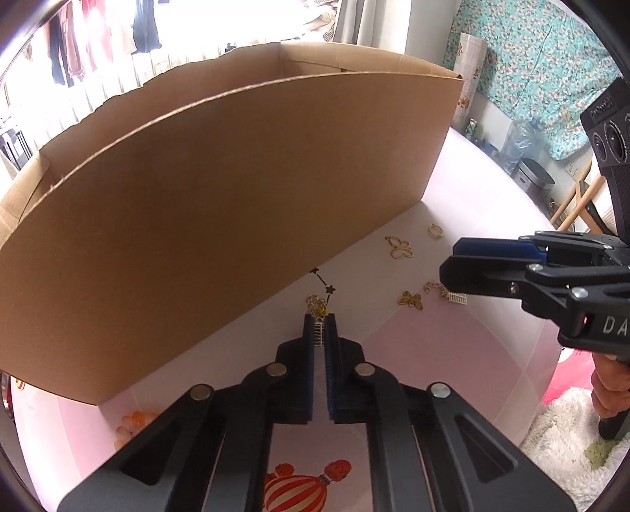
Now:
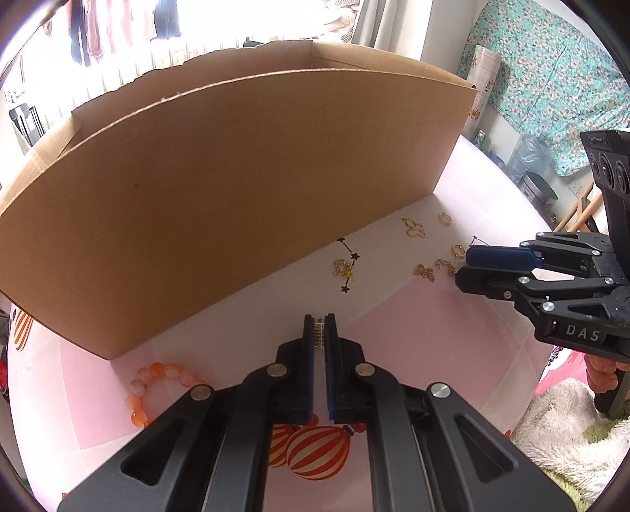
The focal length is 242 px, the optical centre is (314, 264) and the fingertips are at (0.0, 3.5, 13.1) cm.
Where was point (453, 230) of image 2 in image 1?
[444, 245]
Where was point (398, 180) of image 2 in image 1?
[382, 189]
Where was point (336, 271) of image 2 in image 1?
[309, 309]
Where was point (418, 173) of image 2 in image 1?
[405, 180]
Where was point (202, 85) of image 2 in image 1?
[173, 109]
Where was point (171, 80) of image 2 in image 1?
[137, 104]
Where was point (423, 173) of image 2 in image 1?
[410, 179]
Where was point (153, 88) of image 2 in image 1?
[119, 116]
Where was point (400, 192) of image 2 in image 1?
[384, 203]
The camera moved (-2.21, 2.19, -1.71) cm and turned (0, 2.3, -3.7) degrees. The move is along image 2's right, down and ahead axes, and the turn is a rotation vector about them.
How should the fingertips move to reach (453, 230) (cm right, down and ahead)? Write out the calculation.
In image 1: (444, 245)
Lens distortion: too large to triangulate
Depth ≈ 17.9 cm
Right of the camera ≈ 11.7 cm
Down from the camera ≈ -2.8 cm
From the fingertips = (right, down, depth) - fingertips = (11.7, -2.8, 17.9) - (0.0, 3.5, 13.1) = (11.7, -6.3, 4.8) cm
Between the fingers? no
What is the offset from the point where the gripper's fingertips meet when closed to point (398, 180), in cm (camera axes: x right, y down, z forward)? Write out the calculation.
In image 1: (382, 189)
Lens distortion: too large to triangulate
Depth ≈ 14.5 cm
Right of the camera ≈ 5.5 cm
Down from the camera ≈ -5.5 cm
From the fingertips = (right, down, depth) - fingertips = (5.5, -5.5, 14.5) - (0.0, 3.5, 13.1) = (5.5, -9.0, 1.4) cm
Between the fingers? no
